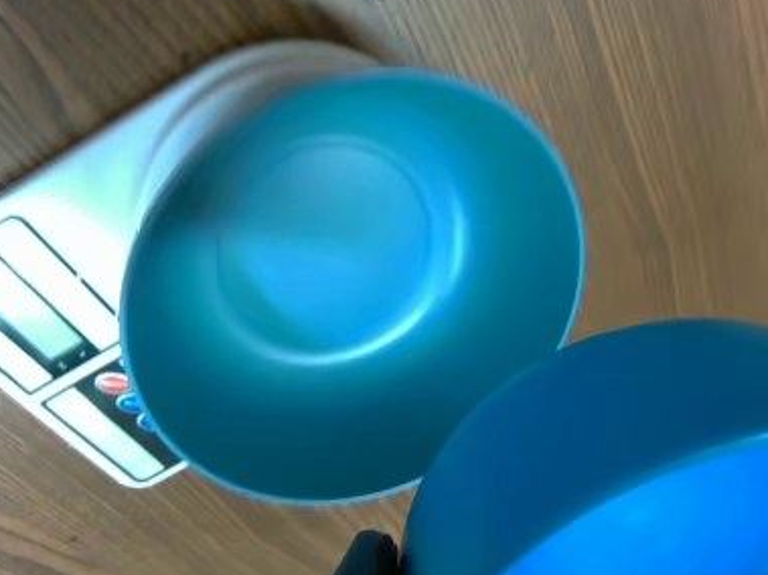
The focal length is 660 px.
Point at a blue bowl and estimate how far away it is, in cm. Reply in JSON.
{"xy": [355, 276], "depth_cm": 29.8}
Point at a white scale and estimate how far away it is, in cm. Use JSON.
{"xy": [9, 284], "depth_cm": 25.8}
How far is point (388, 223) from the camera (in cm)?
29.0
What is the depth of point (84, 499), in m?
0.34
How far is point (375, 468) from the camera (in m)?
0.28
